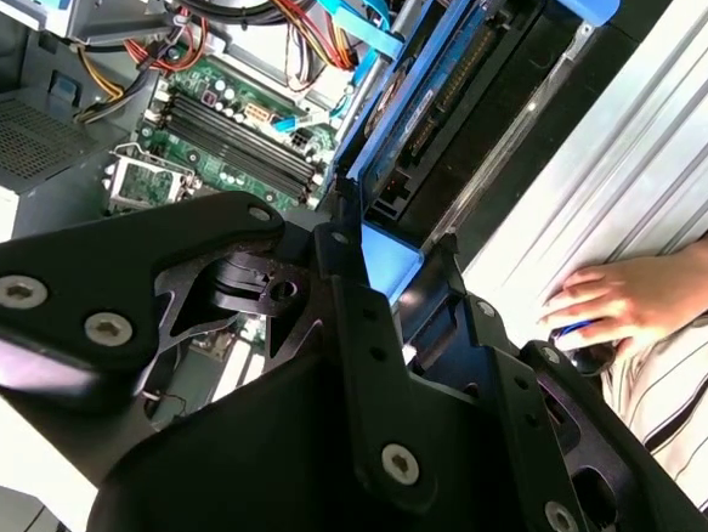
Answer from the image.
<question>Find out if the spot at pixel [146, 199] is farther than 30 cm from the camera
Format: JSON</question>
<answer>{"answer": true}</answer>
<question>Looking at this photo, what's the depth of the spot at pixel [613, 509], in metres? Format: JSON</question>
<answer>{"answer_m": 0.09}</answer>
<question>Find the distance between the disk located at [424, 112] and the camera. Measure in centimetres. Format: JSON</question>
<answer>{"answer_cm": 14}</answer>
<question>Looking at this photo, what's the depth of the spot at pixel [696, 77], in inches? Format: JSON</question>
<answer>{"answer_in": 15}</answer>
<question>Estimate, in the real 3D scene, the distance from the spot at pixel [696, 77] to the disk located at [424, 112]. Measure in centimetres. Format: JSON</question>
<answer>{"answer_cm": 38}</answer>
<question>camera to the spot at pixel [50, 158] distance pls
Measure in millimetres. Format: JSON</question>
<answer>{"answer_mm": 347}</answer>
